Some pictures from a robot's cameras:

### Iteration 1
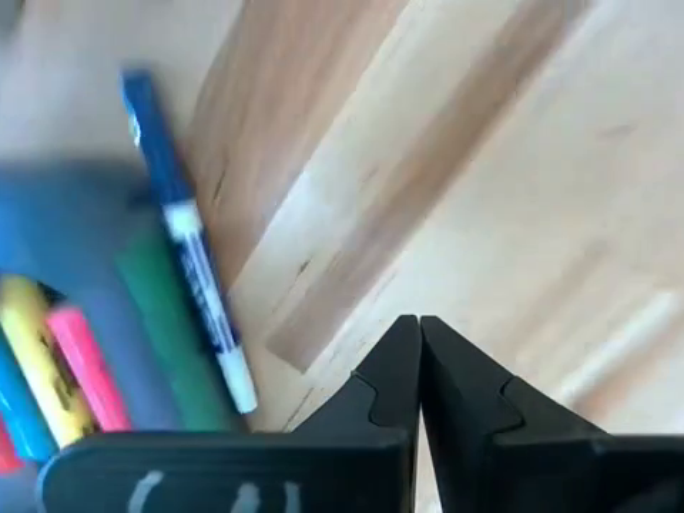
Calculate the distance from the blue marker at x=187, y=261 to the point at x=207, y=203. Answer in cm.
2.3cm


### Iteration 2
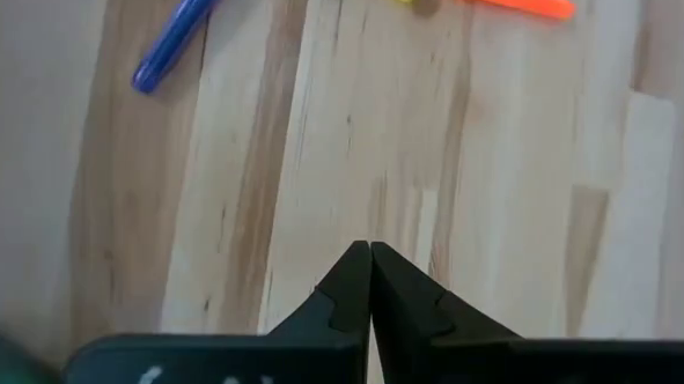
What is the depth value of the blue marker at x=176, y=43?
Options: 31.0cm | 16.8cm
16.8cm

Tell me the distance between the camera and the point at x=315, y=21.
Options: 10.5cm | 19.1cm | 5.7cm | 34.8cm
19.1cm

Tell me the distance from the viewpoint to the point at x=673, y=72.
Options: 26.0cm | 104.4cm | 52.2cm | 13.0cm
26.0cm

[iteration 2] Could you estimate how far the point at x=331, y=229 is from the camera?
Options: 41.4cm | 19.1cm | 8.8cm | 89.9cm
19.1cm

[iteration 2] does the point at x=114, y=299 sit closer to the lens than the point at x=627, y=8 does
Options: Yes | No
Yes

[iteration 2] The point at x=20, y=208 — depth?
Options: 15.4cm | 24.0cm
15.4cm

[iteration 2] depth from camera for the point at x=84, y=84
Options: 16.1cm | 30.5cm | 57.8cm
16.1cm

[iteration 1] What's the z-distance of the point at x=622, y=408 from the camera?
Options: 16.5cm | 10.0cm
16.5cm

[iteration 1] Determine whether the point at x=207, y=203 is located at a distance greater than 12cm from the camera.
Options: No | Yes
Yes

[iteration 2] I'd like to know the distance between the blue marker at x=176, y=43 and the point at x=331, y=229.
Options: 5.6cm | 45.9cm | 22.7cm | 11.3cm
11.3cm

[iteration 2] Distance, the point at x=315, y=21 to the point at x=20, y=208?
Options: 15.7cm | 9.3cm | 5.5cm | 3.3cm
15.7cm

